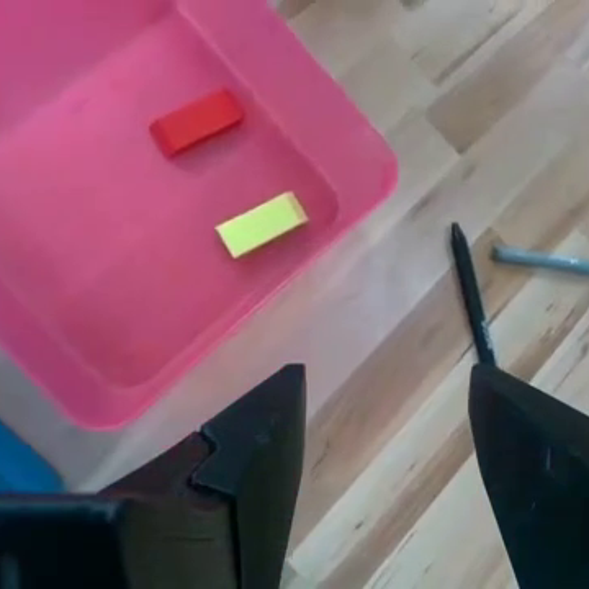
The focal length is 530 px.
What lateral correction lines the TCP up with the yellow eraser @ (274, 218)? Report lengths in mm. left by 53 mm
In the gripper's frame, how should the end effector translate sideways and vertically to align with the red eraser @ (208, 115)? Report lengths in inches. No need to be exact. left by 4 in and up by 2 in
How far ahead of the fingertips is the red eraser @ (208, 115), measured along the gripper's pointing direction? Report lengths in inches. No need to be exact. 9 in
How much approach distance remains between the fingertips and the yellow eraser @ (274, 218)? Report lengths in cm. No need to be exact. 20 cm
